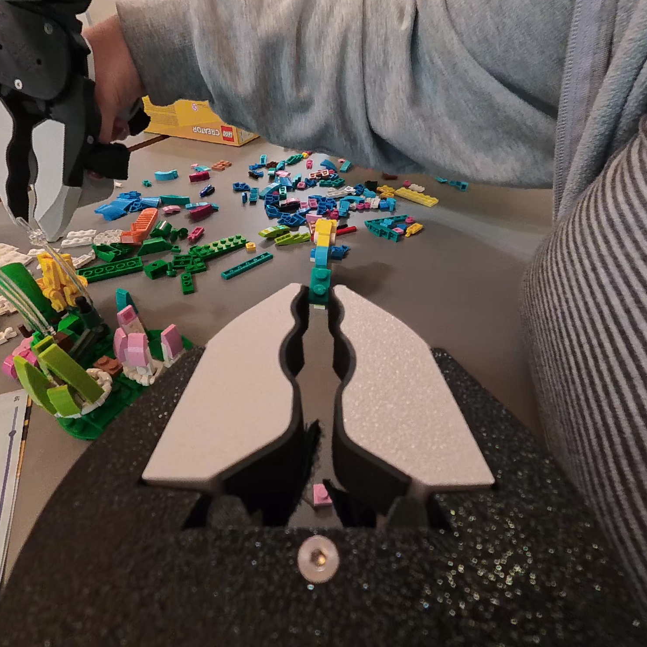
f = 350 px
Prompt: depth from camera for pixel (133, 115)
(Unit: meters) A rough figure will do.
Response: Around 0.30 meters

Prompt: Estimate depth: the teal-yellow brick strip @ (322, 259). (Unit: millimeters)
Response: Around 147 millimeters

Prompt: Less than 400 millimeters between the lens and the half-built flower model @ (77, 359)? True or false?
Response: True

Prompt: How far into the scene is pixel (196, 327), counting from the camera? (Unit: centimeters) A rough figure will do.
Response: Around 24 centimeters

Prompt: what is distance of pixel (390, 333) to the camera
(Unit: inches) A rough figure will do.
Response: Around 4 inches

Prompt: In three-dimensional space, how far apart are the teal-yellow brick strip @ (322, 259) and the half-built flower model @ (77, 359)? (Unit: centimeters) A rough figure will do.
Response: Around 13 centimeters

